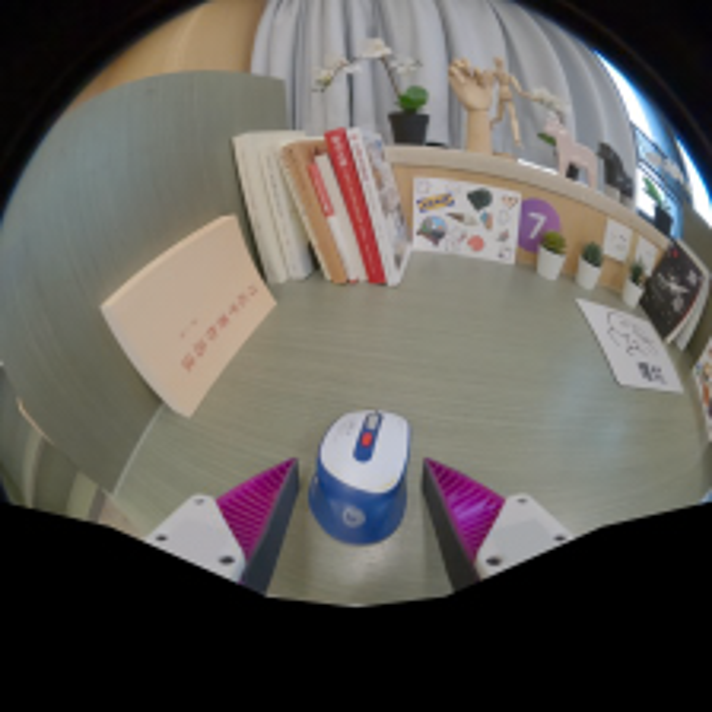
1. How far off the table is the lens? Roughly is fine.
8 inches.
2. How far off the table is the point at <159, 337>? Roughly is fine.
3 inches.
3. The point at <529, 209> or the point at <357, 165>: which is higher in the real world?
The point at <357, 165>.
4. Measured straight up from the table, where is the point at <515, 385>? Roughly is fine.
0 inches.
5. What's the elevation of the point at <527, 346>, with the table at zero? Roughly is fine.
0 inches.
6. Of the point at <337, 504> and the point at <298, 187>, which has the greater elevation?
The point at <298, 187>.
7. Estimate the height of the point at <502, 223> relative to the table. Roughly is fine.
3 inches.
